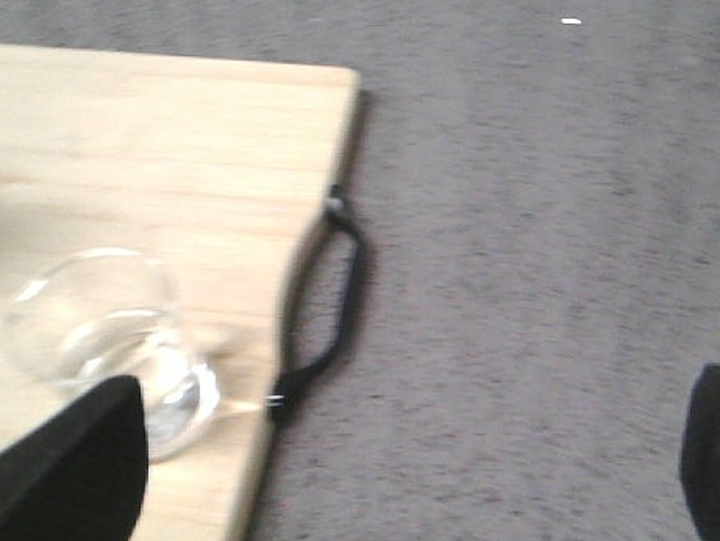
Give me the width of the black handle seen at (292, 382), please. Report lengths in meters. About 0.030 m.
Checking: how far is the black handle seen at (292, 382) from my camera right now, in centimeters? About 28.2 cm.
